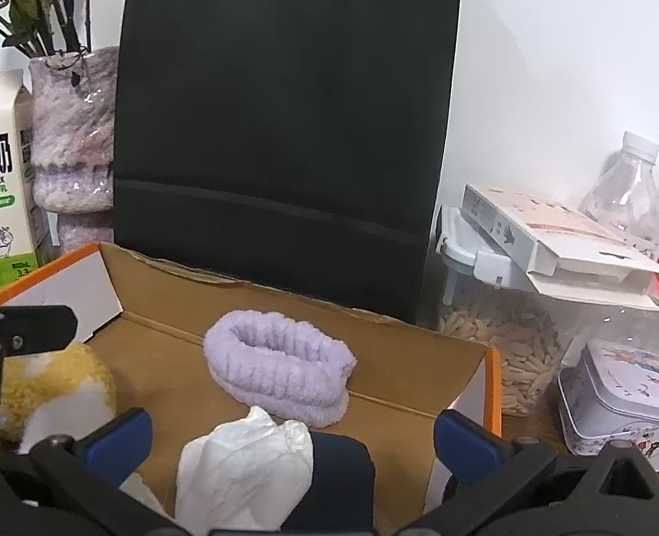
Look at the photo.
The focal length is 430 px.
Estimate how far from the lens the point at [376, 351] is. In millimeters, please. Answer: 283 mm
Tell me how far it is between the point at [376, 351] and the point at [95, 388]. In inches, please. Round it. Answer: 7 in
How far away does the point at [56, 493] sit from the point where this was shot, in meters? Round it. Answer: 0.06 m
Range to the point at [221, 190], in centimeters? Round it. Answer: 30 cm
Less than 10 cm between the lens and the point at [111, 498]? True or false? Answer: true
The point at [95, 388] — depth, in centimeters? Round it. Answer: 21 cm
